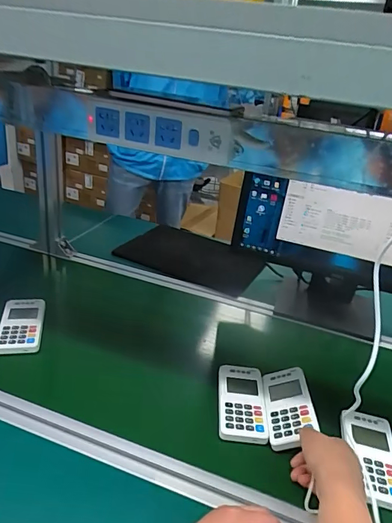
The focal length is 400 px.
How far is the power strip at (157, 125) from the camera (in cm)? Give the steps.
Opposite edges: (86, 118), (231, 143)
Physical size ~ 17.7 cm
Apparent size = sqrt((231 - 86)**2 + (143 - 118)**2) = 147 px
Depth = focal length * physical size / apparent size = 400 * 17.7 / 147 = 48.2 cm
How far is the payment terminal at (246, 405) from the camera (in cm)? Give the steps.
Opposite edges: (242, 366), (242, 442)
Physical size ~ 11.7 cm
Apparent size = 442 - 366 = 76 px
Depth = focal length * physical size / apparent size = 400 * 11.7 / 76 = 61.6 cm
